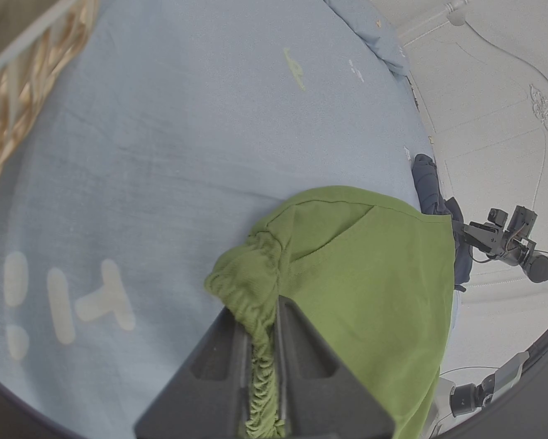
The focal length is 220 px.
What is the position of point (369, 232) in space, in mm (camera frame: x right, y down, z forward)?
(87, 13, 188)

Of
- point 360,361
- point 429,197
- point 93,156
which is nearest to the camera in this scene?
point 93,156

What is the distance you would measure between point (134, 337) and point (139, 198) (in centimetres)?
5.5

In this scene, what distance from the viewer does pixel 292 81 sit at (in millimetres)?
164

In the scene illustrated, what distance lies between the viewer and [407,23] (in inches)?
31.01

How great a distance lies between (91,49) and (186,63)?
52mm

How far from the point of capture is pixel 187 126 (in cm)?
9.4

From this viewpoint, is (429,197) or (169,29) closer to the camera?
(169,29)

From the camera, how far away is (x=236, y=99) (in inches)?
4.65

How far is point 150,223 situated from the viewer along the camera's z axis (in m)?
0.079

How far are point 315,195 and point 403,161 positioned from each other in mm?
327

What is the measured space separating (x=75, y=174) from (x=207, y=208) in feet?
0.189

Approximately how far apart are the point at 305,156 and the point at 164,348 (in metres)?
0.144

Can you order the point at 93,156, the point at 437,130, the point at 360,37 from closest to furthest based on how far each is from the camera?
the point at 93,156, the point at 360,37, the point at 437,130

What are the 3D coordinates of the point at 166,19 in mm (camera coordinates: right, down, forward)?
(-66, -121, 88)

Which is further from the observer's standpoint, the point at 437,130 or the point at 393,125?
the point at 437,130

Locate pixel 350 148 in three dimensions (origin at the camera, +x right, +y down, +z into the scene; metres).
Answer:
(0.082, -0.073, 0.213)

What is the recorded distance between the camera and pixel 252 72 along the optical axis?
0.431 feet

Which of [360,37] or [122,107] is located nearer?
[122,107]

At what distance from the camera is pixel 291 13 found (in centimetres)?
19.7

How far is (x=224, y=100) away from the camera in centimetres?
11.2

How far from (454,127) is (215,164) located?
1.096 metres

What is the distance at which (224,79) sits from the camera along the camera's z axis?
0.372ft
